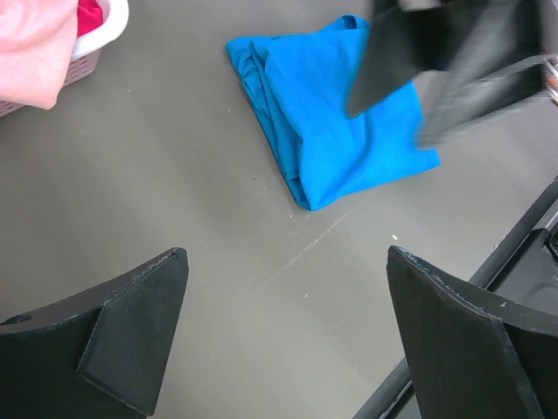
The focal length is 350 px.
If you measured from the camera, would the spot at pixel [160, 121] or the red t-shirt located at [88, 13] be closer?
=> red t-shirt located at [88, 13]
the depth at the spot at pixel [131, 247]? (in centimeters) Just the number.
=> 35.3
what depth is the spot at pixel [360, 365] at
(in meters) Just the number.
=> 0.408
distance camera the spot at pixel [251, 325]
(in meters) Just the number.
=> 0.377
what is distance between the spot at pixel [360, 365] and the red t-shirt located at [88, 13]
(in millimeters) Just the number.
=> 445
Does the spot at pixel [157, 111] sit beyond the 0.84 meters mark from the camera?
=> No.
